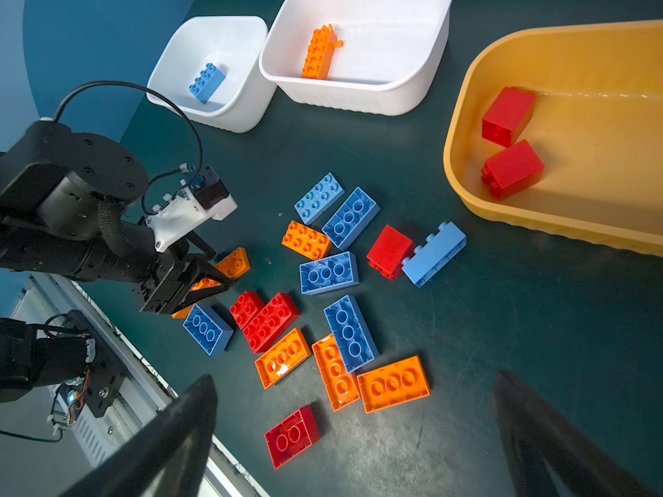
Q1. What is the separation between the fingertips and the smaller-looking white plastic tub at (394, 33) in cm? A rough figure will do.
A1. 44 centimetres

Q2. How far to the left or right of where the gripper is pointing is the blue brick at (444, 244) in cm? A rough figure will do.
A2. 9 centimetres to the right

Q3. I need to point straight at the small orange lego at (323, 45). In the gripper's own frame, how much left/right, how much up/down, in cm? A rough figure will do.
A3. 4 centimetres to the left and 14 centimetres up

